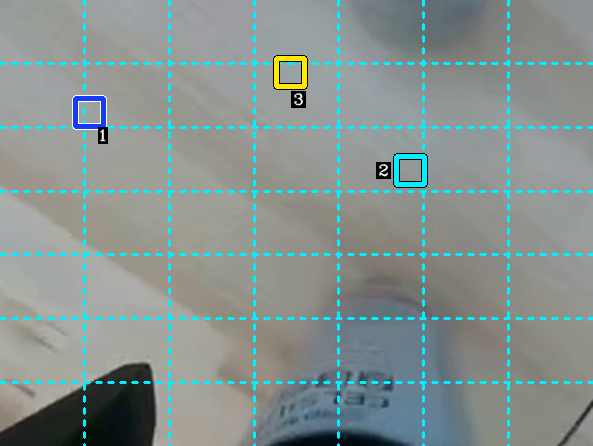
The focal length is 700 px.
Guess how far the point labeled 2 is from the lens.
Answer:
10.3 in
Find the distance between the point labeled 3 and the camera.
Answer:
10.5 in
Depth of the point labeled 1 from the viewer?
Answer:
11.2 in
